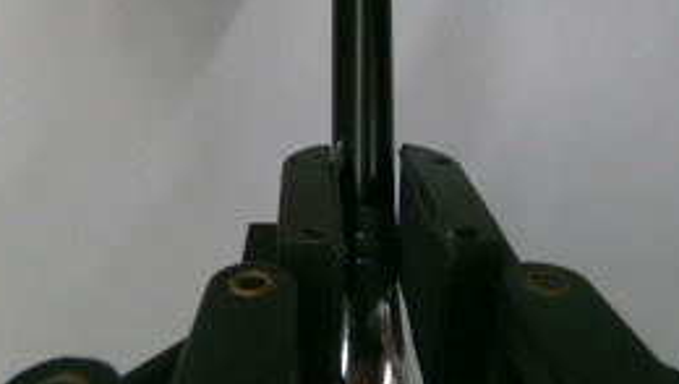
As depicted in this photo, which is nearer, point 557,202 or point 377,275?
point 377,275

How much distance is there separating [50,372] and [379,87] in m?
0.06

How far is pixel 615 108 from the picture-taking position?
178 mm

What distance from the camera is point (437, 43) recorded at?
18.9cm

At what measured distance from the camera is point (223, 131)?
0.635ft

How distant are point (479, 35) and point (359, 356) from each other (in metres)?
0.13

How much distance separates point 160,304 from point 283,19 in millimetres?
106

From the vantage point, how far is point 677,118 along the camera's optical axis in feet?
0.57

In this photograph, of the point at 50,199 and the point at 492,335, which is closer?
the point at 492,335

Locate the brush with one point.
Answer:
(361, 45)

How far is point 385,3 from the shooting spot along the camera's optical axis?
0.299ft

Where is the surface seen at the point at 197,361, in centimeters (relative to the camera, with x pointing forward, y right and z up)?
(5.8, -1.5, -1.7)

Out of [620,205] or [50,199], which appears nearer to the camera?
[620,205]

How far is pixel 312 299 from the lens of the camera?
75 millimetres

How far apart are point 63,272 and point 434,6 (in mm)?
157

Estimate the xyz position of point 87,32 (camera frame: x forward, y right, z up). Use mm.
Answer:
(207, -96, 61)

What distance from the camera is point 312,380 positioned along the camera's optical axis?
0.258 ft

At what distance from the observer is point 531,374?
64 millimetres
